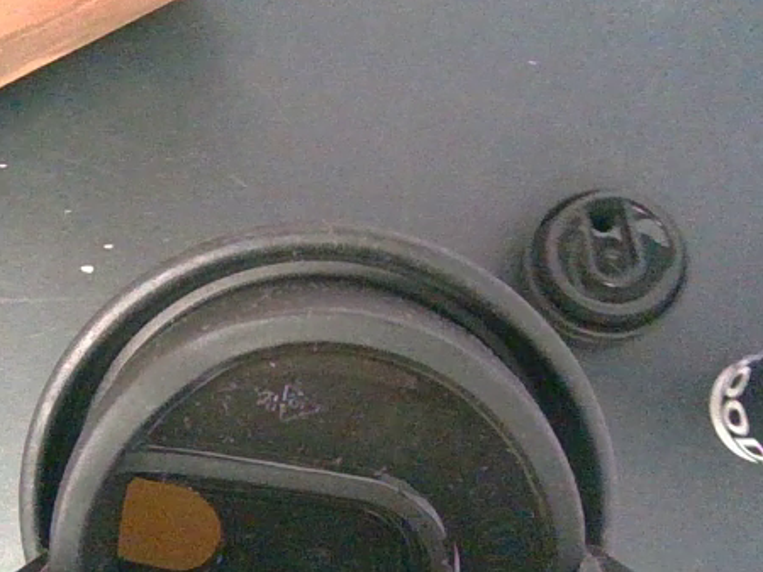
What does the black lid @ (604,262) measure across? (in centimeters) Answer in a sentence. Answer: The black lid @ (604,262) is approximately 8.1 cm in width.
Estimate depth: the black lid @ (604,262). (in centimeters) Answer in a sentence. Answer: From the lens, the black lid @ (604,262) is about 35.8 cm away.
